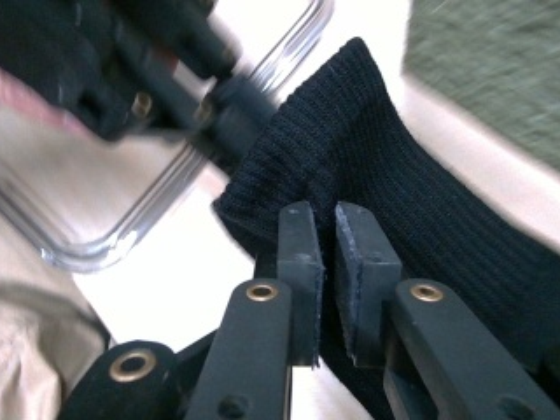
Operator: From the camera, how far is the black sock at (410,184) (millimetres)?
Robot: 115 mm
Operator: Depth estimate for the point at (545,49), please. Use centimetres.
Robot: 11 cm
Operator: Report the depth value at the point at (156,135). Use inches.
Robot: 5 in
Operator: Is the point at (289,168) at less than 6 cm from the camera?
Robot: No
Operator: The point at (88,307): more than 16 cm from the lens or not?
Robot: Yes
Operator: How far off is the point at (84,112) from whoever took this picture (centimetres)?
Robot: 10 cm
